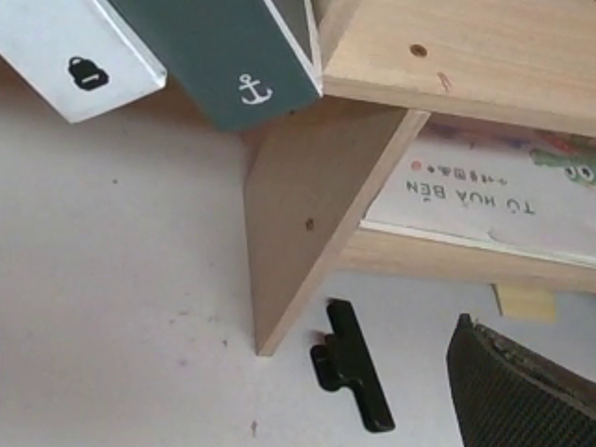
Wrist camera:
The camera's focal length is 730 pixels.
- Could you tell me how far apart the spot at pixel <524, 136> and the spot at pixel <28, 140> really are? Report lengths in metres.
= 0.361
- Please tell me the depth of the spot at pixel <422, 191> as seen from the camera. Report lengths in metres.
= 0.448
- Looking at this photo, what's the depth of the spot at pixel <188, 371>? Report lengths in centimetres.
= 47.7
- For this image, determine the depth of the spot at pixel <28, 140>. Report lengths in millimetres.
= 550
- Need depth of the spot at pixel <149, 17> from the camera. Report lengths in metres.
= 0.216
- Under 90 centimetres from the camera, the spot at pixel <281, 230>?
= Yes.
